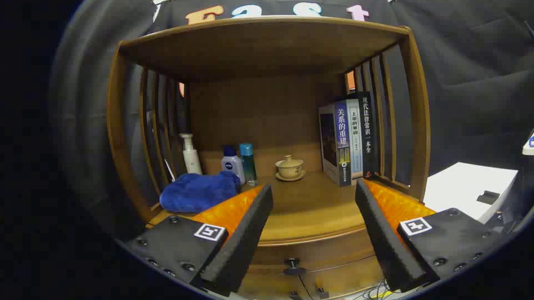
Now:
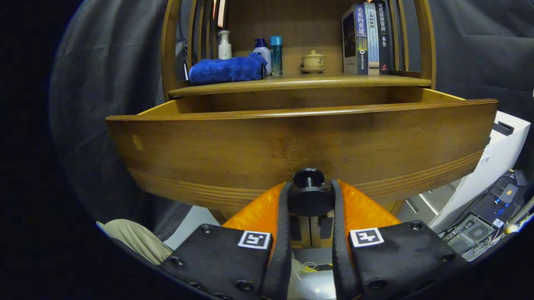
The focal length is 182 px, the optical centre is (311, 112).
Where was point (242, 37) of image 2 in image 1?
[207, 135]
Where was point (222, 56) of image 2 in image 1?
[189, 165]
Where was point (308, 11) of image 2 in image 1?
[279, 101]
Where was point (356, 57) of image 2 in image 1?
[337, 168]
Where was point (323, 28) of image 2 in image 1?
[299, 120]
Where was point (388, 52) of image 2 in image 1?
[373, 156]
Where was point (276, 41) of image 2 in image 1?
[247, 151]
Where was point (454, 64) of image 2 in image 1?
[436, 120]
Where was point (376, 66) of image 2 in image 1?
[360, 175]
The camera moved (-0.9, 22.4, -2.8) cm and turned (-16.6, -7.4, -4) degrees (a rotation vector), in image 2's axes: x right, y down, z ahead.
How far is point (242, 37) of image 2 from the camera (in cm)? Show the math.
Match in image 1: (207, 135)
Lens distortion: too large to triangulate
Depth by eye ≈ 59.8 cm
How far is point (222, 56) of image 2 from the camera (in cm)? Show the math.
Match in image 1: (189, 165)
Lens distortion: too large to triangulate
Depth by eye ≈ 51.7 cm
